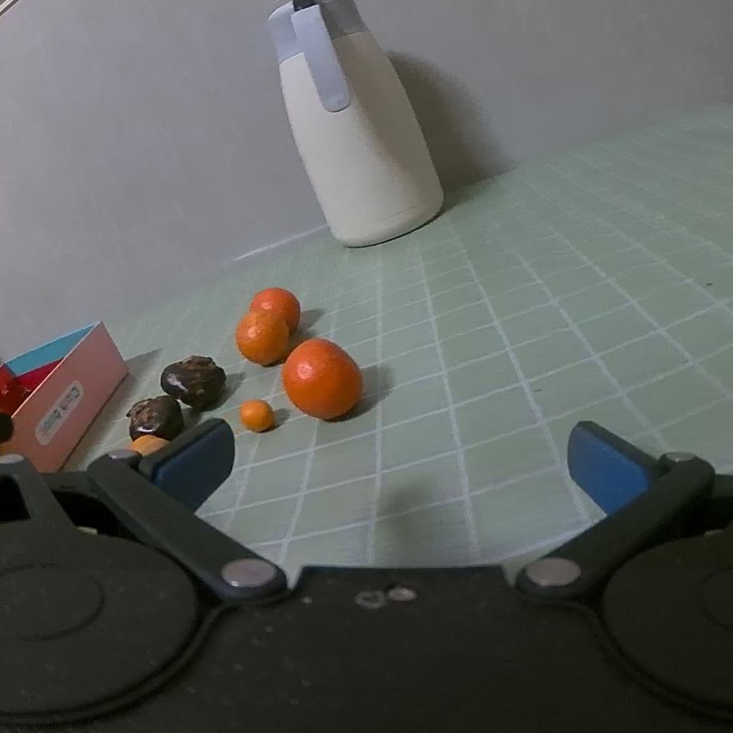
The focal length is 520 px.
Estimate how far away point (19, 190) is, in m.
0.648
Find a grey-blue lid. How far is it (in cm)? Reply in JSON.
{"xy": [337, 3], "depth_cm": 46.0}
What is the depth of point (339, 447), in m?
0.256
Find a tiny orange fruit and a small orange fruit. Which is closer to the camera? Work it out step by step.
Tiny orange fruit: at (260, 334), depth ~ 35.8 cm
Small orange fruit: at (321, 377), depth ~ 26.3 cm
Compare the depths: 26.3 < 35.8
Closer: small orange fruit
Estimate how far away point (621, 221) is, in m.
0.380
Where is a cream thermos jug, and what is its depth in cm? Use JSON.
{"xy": [355, 127], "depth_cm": 49.0}
